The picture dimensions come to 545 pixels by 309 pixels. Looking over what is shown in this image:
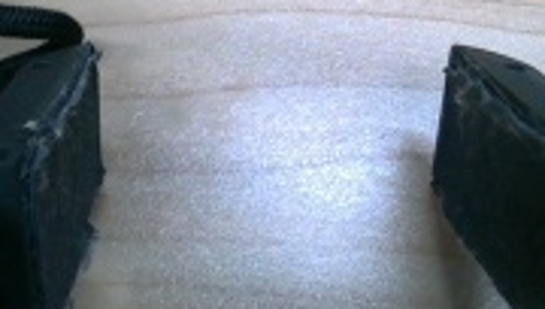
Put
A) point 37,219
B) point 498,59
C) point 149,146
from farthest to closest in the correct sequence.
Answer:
point 149,146
point 498,59
point 37,219

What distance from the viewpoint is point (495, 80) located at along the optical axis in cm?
8.6

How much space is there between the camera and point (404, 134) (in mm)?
119

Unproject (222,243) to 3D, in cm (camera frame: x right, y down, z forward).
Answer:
(-0.8, 1.4, 10.9)

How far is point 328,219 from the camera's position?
112 mm

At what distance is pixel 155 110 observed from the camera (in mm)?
116

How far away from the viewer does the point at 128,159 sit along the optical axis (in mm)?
113

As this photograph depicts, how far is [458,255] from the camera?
4.42 inches

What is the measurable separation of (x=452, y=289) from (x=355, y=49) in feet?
0.15

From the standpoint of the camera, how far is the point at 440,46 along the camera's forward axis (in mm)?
125

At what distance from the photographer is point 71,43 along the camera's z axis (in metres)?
0.09

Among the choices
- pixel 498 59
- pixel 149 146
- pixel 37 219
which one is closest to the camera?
pixel 37 219

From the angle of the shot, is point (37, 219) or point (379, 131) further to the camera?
point (379, 131)

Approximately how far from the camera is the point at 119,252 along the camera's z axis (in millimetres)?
107

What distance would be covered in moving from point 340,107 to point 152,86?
0.03 m

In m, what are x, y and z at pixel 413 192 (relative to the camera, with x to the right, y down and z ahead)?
(0.024, 0.006, 0.115)

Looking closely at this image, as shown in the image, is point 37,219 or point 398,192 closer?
point 37,219

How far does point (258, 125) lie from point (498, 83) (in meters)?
0.04

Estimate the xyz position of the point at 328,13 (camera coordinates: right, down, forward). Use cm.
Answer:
(1.1, -2.7, 12.6)

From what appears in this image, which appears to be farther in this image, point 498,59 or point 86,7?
point 86,7

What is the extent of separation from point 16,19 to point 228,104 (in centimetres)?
4.1

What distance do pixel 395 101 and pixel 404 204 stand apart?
0.02 metres
